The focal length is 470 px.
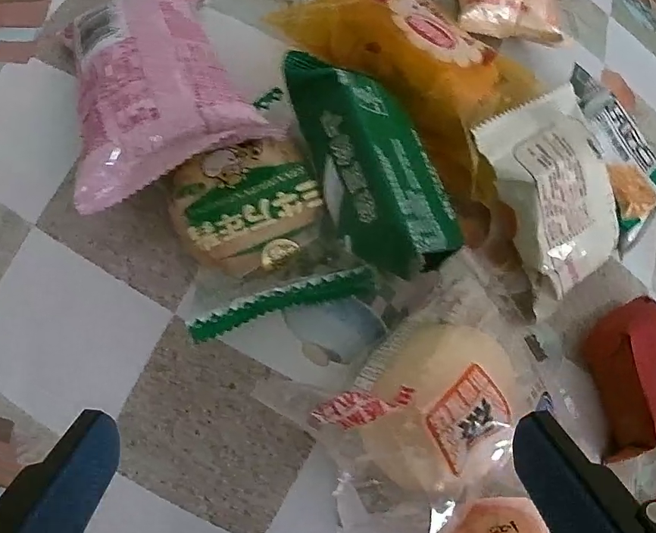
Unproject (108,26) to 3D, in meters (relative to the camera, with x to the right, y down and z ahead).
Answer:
(-0.074, -0.083, 0.132)

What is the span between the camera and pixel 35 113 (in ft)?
0.51

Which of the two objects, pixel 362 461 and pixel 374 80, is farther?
pixel 374 80

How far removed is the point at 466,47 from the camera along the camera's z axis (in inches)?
6.07

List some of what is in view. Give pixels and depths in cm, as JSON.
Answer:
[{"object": "green packet", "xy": [370, 170], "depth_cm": 13.8}, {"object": "pink bag", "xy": [157, 95], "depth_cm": 12.1}, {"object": "yellow bag", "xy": [415, 49], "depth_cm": 15.0}, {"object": "red box", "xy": [635, 375], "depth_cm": 16.1}]

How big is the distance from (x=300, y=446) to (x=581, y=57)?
0.842ft

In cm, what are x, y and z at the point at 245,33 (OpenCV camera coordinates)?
(-3.5, -10.2, 18.3)

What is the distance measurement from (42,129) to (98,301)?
3.02 inches

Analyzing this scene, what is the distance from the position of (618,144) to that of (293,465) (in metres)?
0.20

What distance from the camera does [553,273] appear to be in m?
0.17

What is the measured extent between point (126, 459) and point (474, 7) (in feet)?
0.78

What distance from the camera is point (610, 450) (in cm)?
17.9

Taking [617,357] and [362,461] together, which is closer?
[362,461]

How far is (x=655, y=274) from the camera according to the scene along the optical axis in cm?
20.7

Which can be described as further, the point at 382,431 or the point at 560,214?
the point at 560,214

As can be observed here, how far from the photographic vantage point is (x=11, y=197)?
0.15m

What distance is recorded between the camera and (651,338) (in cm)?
16.6

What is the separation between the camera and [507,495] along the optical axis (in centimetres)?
15.1
